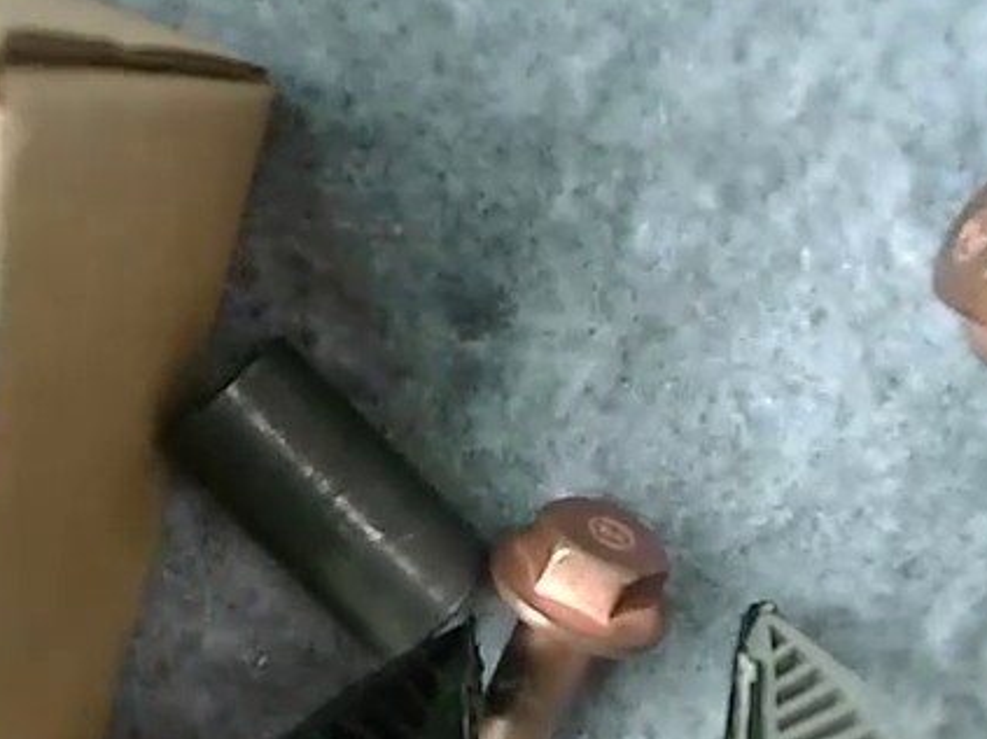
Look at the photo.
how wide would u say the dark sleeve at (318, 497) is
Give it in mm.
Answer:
~17 mm
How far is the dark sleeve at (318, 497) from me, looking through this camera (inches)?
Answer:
~4.4 in
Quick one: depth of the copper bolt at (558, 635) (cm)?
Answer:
~11.5 cm
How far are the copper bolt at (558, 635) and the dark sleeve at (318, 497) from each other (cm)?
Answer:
~3.0 cm
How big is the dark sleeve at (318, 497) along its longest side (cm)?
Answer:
~3.4 cm
